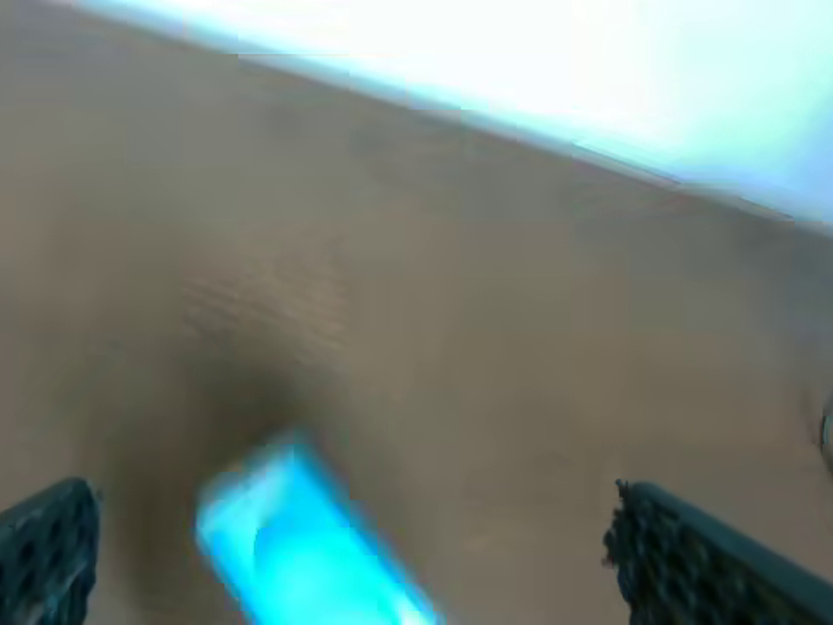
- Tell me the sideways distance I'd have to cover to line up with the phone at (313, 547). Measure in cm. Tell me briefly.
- 2.1 centimeters to the left or so.
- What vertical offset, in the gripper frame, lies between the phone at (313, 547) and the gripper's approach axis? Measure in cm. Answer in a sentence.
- Shift 16.8 centimeters down to line up.
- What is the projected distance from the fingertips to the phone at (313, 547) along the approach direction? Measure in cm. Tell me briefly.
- Looks like 14.1 centimeters.
